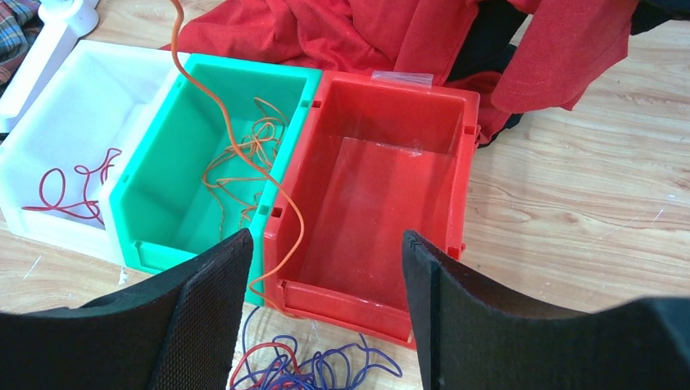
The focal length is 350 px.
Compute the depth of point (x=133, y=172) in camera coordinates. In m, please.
0.255
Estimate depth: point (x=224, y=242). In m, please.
0.125
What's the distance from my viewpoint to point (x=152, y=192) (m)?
0.276
